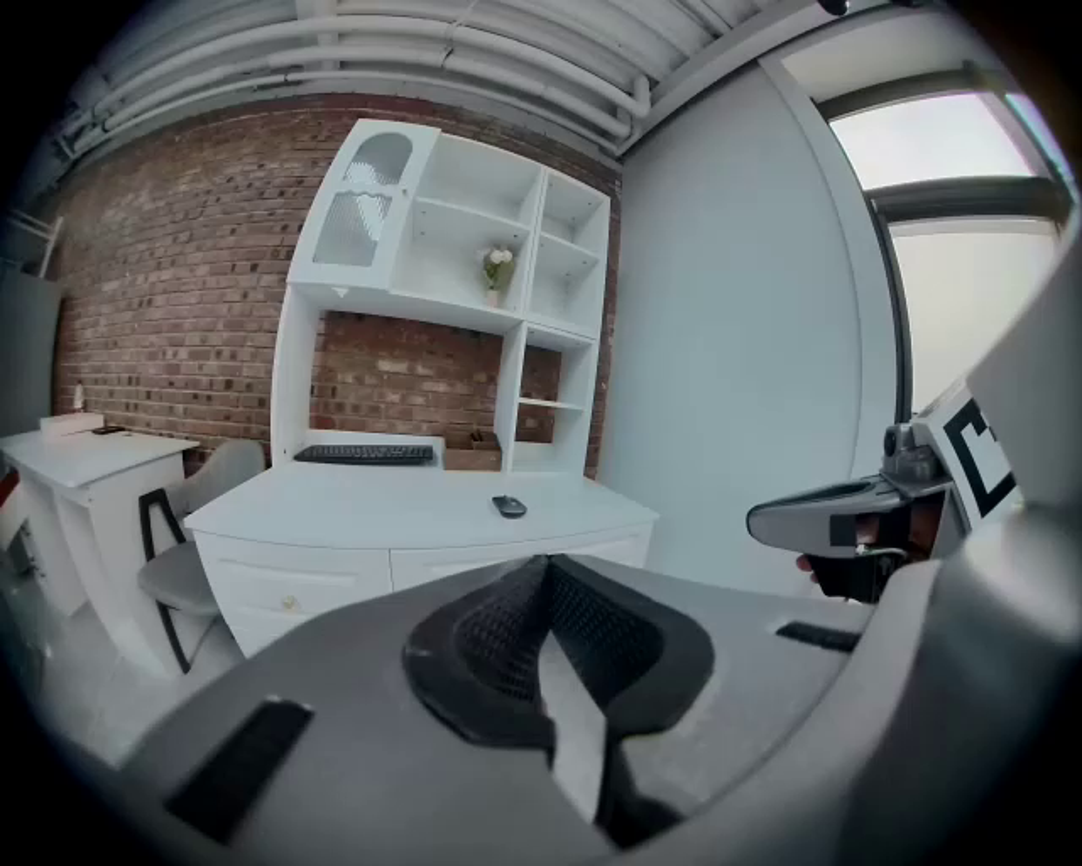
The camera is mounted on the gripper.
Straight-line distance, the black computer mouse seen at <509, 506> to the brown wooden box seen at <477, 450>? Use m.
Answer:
0.36
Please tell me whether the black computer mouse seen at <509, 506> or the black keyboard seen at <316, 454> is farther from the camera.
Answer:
black keyboard
